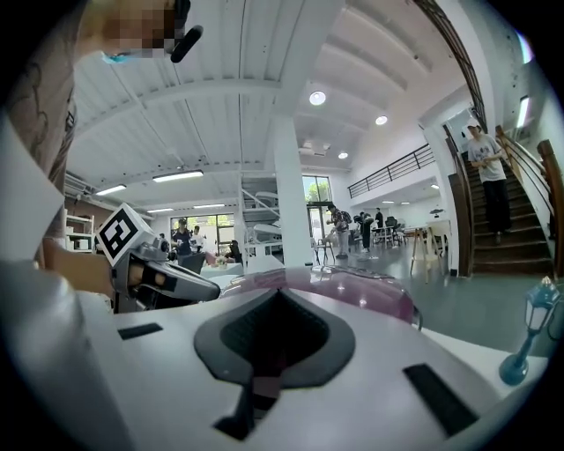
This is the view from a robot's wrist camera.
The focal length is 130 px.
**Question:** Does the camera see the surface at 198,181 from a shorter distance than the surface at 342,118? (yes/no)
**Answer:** yes

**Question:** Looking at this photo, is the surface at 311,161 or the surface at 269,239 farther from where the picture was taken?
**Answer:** That would be the surface at 311,161.

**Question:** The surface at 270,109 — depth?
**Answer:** Estimated at 1.6 m.

